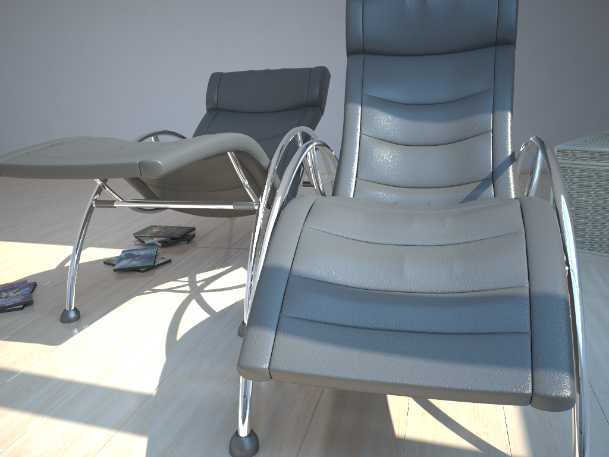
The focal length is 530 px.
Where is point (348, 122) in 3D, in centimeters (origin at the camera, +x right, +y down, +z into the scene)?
(19, -44, 221)

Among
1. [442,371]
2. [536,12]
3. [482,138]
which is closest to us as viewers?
[442,371]

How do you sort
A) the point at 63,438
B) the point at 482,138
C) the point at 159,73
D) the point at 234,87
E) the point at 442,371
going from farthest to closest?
the point at 159,73
the point at 234,87
the point at 482,138
the point at 63,438
the point at 442,371

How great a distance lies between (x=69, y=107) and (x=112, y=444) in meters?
4.99

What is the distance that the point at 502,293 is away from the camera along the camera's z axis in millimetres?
1092

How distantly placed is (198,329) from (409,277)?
1.04 meters

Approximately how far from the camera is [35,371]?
1.74 meters

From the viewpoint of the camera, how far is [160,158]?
57.4 inches

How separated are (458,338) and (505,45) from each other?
5.36ft

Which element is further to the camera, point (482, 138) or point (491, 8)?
point (491, 8)

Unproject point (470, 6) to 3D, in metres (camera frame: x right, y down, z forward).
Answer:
(0.70, -0.93, 2.23)

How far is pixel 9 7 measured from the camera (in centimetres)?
542

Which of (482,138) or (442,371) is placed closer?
(442,371)

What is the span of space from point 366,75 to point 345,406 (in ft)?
4.72

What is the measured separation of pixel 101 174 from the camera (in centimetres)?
150

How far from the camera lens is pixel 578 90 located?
14.2 ft

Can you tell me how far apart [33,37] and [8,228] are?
280 cm

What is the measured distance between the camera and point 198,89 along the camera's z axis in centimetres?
515

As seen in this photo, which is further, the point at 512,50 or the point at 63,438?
the point at 512,50

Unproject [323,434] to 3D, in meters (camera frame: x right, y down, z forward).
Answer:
(0.05, 0.53, 1.36)

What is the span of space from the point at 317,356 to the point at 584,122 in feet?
13.8

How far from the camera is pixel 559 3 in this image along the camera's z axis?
13.8ft

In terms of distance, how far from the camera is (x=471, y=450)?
1272 millimetres
